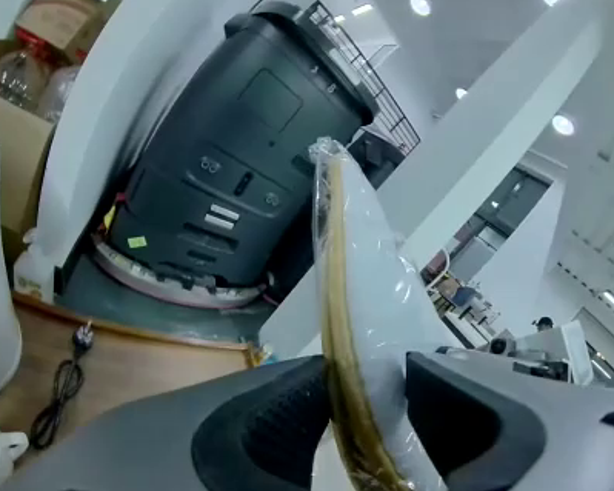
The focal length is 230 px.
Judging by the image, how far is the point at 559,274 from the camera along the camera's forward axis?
10.375 ft

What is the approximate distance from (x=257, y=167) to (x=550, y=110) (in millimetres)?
1063

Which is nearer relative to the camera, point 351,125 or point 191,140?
point 191,140

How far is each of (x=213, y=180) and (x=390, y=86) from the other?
510.3 centimetres

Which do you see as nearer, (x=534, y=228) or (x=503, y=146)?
(x=503, y=146)

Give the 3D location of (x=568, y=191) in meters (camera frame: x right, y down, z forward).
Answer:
(3.093, -0.701, 1.644)

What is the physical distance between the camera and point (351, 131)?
31.19 inches

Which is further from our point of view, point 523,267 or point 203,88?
point 523,267

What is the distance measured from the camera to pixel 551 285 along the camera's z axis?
3252 millimetres

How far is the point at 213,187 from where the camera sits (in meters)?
0.708

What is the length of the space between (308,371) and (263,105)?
27.84 inches

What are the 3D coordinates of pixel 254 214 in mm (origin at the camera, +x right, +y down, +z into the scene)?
(-182, -106, 819)

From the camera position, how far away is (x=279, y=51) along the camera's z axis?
1.771 feet

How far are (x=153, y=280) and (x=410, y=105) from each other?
5.633 meters

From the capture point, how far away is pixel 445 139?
0.642 m

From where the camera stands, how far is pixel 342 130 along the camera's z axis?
0.762 meters

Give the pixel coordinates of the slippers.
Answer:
(367, 299)

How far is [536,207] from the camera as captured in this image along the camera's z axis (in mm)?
3719
